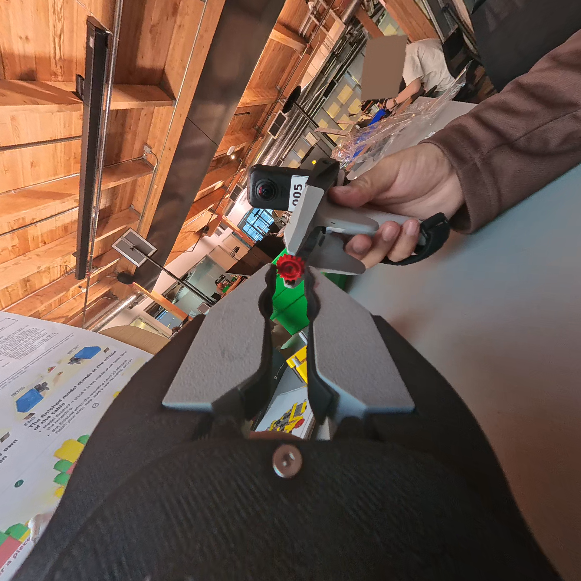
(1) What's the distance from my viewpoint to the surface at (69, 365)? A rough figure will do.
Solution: 14 inches
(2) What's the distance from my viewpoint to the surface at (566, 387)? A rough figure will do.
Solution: 4 inches
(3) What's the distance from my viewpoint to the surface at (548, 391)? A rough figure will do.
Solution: 4 inches
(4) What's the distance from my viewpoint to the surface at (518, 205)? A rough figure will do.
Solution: 8 inches
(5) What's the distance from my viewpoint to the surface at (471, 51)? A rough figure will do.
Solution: 79 inches
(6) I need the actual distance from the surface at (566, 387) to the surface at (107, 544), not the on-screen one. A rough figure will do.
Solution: 7 inches
